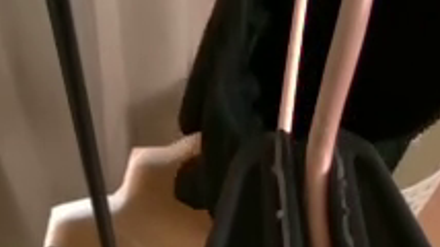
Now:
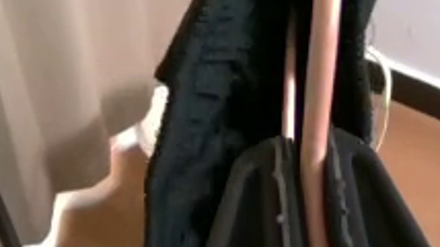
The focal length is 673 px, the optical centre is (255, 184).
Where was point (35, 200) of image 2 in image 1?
[113, 152]
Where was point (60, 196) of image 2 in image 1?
[135, 151]
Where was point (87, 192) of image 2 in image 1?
[161, 150]
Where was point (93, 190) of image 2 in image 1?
[168, 149]
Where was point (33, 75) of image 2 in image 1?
[130, 28]
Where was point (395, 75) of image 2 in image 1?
out of view
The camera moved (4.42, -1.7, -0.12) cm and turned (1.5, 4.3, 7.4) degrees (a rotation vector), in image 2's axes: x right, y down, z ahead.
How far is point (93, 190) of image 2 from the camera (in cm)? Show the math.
In image 1: (168, 149)
Lens distortion: small
Without the rotation = (168, 149) rotated by (-1.5, -4.3, -7.4) degrees = (114, 181)
Parallax in x = 114 - 93 = 21 px
Pixels from centre = 114 - 255 = -141 px
Depth = (focal length * move right - pixels from centre * move ahead) / parallax = (673 * 4.42 - (-141) * (-0.12)) / 21 = (2974.66 - 16.92) / 21 = 2957.74 / 21 = 140.8 cm
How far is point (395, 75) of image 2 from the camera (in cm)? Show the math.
In image 1: out of view, so can't triangulate
Depth by eye ~ 159.0 cm
